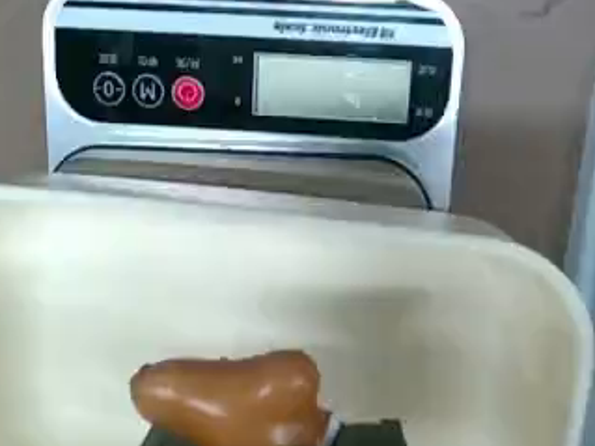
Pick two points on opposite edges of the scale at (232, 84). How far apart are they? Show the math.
Real size ≈ 14.6 cm
Opposite edges: (45, 66), (458, 102)
Size in pixels = √((458 − 45)² + (102 − 66)²) = 415 px
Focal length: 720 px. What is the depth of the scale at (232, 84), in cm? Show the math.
Distance = focal length × real size ÷ size in pixels = 720 × 14.6 ÷ 415 = 25.3 cm
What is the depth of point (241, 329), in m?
0.248
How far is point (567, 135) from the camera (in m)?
0.265
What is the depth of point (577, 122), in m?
0.264
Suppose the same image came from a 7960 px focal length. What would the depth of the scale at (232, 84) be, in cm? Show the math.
Distance = focal length × real size ÷ size in pixels = 7960 × 14.6 ÷ 415 = 280.0 cm
